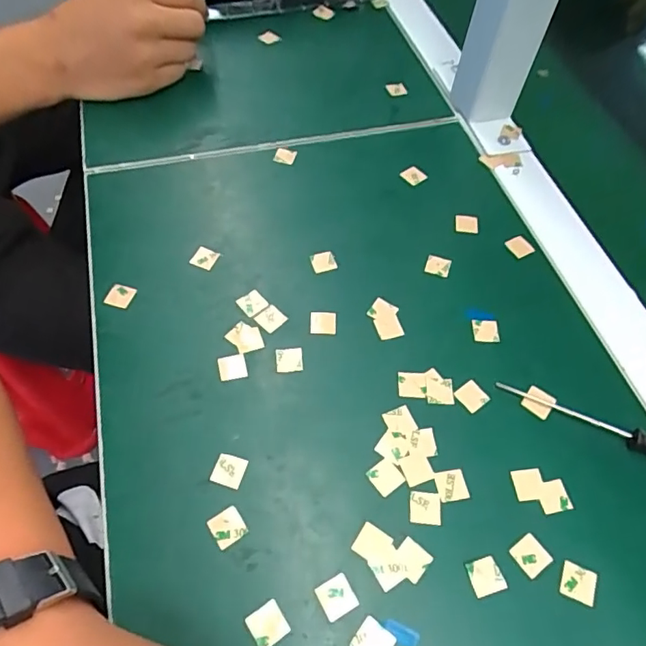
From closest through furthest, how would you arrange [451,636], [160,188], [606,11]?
1. [451,636]
2. [160,188]
3. [606,11]

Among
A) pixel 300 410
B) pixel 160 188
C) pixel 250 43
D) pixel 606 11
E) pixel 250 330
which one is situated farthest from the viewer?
pixel 606 11

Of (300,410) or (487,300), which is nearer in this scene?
(300,410)

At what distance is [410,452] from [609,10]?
111.9 cm

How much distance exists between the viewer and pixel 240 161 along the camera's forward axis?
403 mm

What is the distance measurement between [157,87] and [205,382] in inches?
10.57

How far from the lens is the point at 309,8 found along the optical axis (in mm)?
538

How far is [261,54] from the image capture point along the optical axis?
479 mm

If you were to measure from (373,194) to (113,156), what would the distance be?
0.646ft

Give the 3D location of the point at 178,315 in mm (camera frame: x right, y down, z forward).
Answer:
(-89, -4, 322)

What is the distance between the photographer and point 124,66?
399mm

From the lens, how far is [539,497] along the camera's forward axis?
10.64 inches

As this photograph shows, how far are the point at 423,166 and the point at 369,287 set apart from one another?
0.425ft

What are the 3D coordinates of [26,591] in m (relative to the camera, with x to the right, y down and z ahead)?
(-0.107, 0.097, 0.189)

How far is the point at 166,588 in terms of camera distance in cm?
23.9

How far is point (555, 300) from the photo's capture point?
0.334 metres

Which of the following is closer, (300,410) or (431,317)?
(300,410)

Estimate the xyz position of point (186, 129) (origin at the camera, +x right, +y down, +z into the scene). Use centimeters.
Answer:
(-10.8, -15.3, 41.5)

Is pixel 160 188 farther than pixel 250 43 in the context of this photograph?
No

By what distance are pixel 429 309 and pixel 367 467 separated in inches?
4.45

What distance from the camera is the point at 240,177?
15.54 inches

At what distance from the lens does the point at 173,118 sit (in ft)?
1.378

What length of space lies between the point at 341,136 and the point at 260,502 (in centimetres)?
29.0
